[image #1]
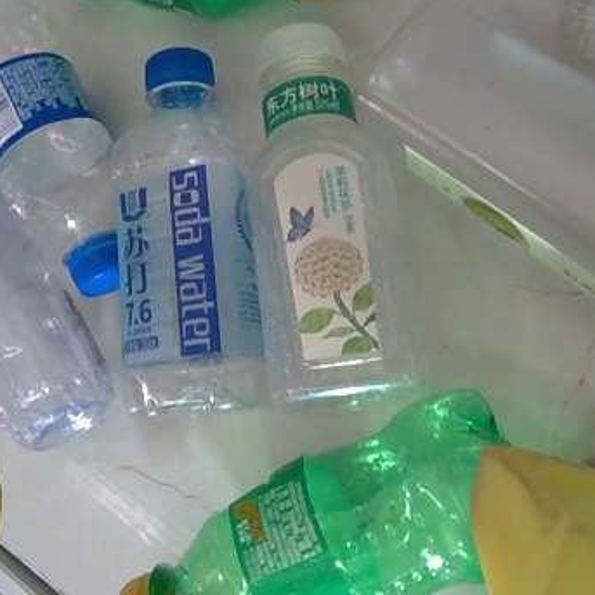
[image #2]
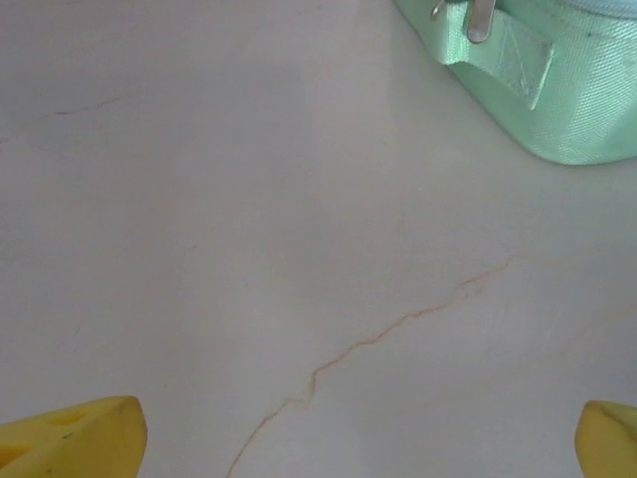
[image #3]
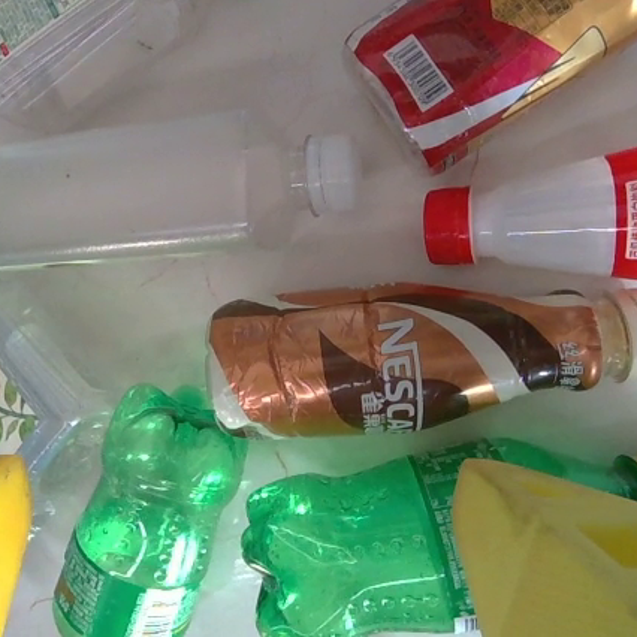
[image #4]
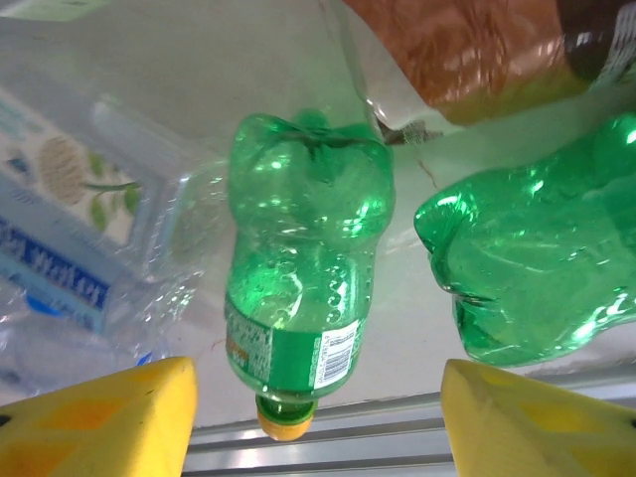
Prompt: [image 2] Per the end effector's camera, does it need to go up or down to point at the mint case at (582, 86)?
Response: Shift up, then it points at the mint case at (582, 86).

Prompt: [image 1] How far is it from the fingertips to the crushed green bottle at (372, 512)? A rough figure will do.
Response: 150 mm from the fingertips.

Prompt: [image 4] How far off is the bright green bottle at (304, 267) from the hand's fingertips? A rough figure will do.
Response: That's about 47 mm.

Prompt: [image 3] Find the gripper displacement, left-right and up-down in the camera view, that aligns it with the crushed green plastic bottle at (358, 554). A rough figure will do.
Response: Slide 40 mm right and 103 mm down.

